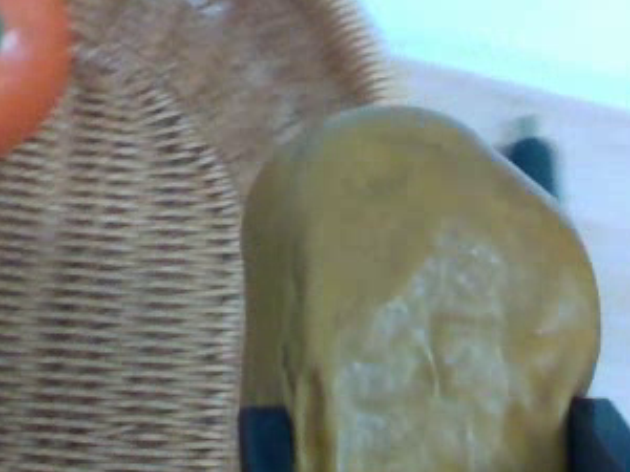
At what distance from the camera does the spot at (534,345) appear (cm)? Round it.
The depth is 19 cm.

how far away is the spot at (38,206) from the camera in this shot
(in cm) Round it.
The depth is 42 cm.

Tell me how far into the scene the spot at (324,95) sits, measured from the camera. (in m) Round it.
Maybe 0.40 m.

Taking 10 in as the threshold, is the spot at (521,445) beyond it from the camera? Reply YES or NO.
NO

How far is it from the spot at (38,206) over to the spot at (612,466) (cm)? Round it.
Looks like 29 cm.

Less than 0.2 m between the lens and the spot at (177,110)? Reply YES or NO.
NO

